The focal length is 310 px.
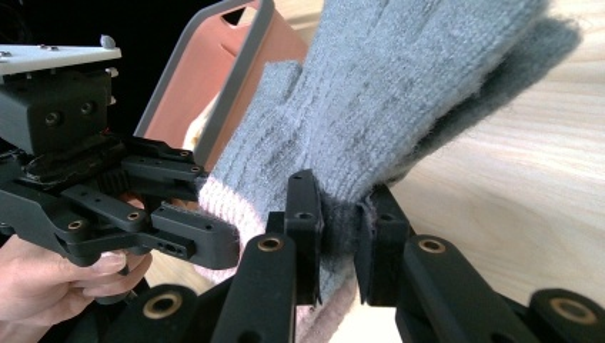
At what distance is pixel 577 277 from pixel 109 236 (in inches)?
8.76

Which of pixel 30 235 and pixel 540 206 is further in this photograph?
pixel 540 206

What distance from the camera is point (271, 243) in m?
0.07

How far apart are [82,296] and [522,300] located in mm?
260

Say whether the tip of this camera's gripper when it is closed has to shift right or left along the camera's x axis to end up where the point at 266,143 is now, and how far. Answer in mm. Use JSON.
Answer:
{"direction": "left", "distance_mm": 24}

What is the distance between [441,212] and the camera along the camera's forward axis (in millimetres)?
207

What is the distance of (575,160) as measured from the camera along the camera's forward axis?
16.8 centimetres

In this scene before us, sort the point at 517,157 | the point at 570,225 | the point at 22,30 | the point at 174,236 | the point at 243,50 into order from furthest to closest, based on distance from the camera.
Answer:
the point at 22,30, the point at 243,50, the point at 517,157, the point at 570,225, the point at 174,236

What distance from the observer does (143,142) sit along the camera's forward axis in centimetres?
19.6

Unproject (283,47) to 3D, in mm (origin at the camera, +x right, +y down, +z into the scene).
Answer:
(-19, -127, 320)

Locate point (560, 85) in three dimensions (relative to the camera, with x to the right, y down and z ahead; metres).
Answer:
(0.156, -0.052, 0.186)

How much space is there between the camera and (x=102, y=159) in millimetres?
173

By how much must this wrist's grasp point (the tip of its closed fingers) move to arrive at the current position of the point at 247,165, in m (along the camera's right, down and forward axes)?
(-0.032, -0.009, 0.022)

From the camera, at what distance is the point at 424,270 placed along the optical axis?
0.06 m

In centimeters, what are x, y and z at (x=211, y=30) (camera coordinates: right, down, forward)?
(-12.5, -19.6, 43.0)

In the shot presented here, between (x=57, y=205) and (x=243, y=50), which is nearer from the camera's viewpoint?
(x=57, y=205)

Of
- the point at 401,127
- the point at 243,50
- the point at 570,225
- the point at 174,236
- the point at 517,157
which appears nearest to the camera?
the point at 401,127

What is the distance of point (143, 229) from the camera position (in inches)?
5.44

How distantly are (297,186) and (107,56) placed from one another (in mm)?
139

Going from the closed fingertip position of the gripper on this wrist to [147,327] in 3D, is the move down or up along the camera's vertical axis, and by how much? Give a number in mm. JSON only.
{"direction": "down", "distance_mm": 18}

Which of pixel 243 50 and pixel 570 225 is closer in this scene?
pixel 570 225

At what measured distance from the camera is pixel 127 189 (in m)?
0.19

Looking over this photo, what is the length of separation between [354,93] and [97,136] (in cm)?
16.3

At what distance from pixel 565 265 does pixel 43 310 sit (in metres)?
0.29

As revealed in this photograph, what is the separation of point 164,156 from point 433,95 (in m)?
0.16

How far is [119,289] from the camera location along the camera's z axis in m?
0.20

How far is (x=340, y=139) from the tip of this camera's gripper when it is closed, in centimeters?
2.4
